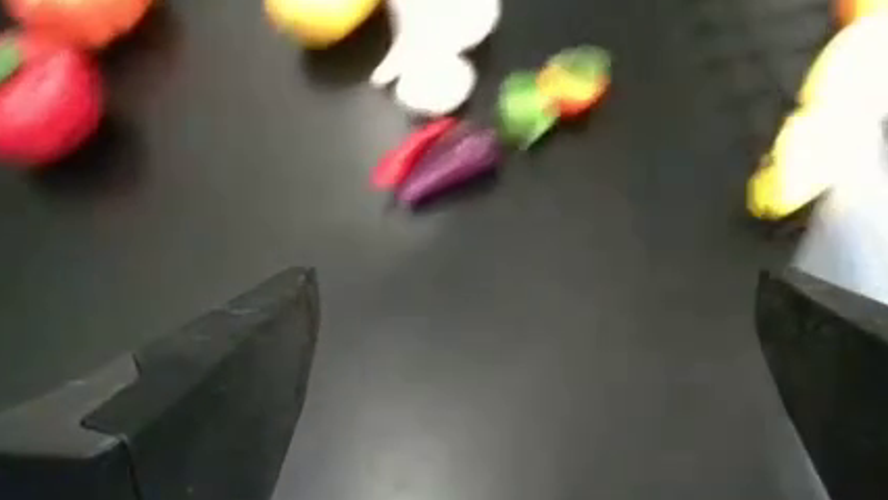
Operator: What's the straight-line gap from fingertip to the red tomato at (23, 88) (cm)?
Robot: approximately 35 cm
